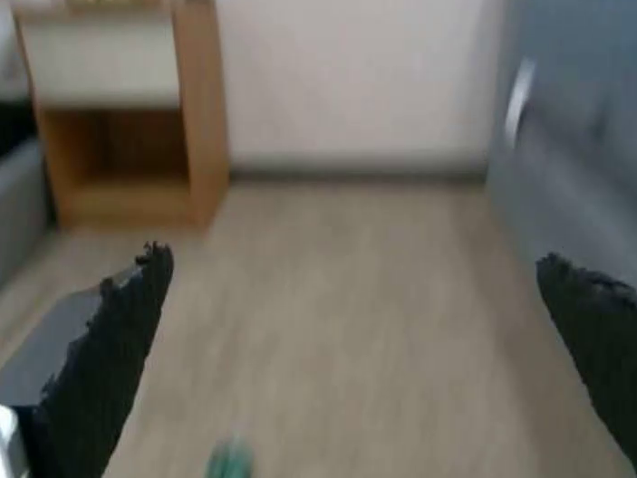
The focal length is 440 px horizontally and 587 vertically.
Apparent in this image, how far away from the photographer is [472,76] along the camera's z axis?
1.29m

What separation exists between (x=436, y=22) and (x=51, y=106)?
3.412 feet

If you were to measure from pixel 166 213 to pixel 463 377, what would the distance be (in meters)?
0.80

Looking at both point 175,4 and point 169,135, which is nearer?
point 175,4

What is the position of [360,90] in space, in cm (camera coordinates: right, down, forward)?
(12.6, -33.3, 133.1)

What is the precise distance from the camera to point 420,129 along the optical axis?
1350 mm

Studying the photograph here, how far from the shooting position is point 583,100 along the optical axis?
763 mm

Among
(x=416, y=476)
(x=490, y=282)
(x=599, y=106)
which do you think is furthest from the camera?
(x=490, y=282)

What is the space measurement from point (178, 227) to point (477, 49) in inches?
36.15

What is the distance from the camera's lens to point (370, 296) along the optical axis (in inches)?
37.04

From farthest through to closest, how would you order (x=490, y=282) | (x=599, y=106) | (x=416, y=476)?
(x=490, y=282), (x=599, y=106), (x=416, y=476)

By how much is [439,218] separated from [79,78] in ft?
3.09

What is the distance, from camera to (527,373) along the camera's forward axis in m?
0.75

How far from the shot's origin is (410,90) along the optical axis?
1.32 metres

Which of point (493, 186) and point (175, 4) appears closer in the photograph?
point (175, 4)

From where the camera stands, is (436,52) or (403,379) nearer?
(403,379)

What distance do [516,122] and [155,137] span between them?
1.01 m

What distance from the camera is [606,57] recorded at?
1.09 metres

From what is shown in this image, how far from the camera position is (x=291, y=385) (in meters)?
0.74

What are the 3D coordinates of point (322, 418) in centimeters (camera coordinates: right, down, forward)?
(0.6, 21.3, 68.5)

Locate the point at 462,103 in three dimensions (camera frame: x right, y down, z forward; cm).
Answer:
(42.9, -30.1, 131.7)

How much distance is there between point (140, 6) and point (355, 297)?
678 mm

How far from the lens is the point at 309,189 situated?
137.4cm
